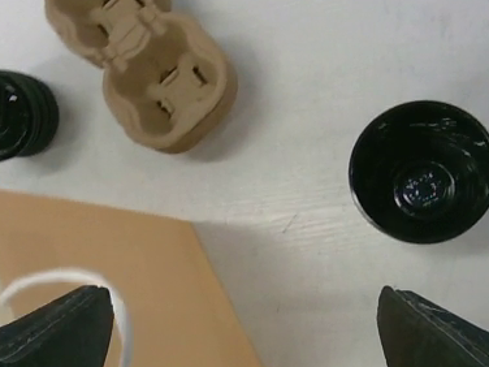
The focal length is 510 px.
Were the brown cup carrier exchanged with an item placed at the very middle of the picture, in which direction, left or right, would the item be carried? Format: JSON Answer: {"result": "left"}
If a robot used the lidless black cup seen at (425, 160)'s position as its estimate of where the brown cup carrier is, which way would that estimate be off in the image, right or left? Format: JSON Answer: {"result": "right"}
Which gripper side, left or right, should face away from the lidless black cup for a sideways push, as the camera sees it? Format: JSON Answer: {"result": "left"}
